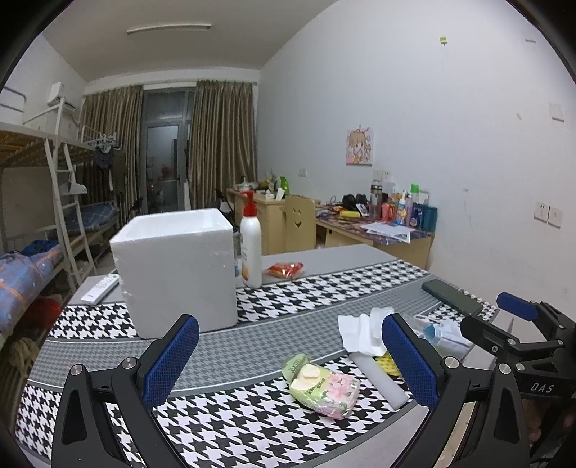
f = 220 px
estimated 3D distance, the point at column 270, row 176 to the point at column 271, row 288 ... 10.0 feet
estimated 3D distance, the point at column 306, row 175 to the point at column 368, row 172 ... 3.0 feet
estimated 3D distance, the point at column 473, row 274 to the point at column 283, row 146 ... 8.5 feet
